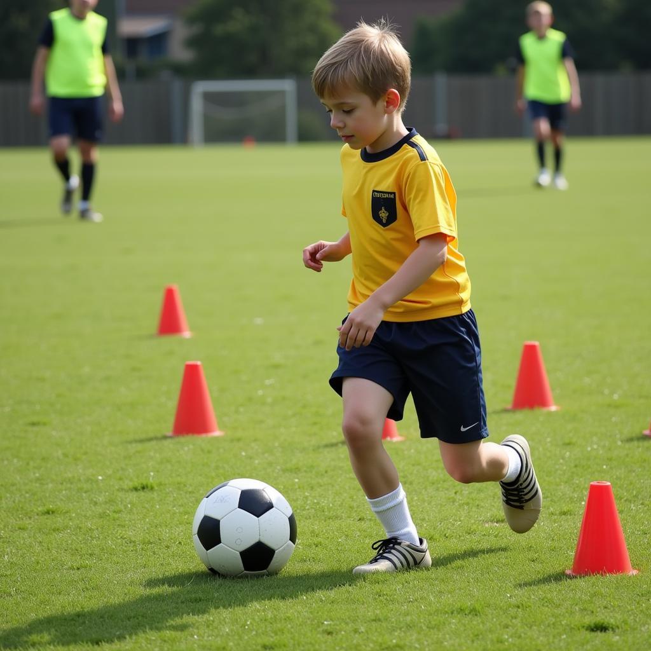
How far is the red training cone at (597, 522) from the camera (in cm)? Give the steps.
Edge pixels: (600, 481), (600, 575)
Real size ≈ 30.4 cm
Size in pixels = 575 − 481 = 94 px
Focal length ≈ 2220 px
Depth = focal length × real size ÷ size in pixels = 2220 × 30.4 ÷ 94 = 718.0 cm
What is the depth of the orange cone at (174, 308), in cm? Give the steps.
Edge pixels: (175, 285), (173, 336)
Real size ≈ 37.2 cm
Size in pixels = √((175 − 173)² + (336 − 285)²) = 51 px
Depth = focal length × real size ÷ size in pixels = 2220 × 37.2 ÷ 51 = 1619.3 cm
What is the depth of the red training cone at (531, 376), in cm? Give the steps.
Edge pixels: (534, 341), (533, 409)
Real size ≈ 36.0 cm
Size in pixels = √((534 − 533)² + (409 − 341)²) = 68 px
Depth = focal length × real size ÷ size in pixels = 2220 × 36.0 ÷ 68 = 1175.3 cm
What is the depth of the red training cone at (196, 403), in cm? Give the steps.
Edge pixels: (195, 361), (196, 436)
Real size ≈ 37.7 cm
Size in pixels = √((196 − 195)² + (436 − 361)²) = 75 px
Depth = focal length × real size ÷ size in pixels = 2220 × 37.7 ÷ 75 = 1115.9 cm
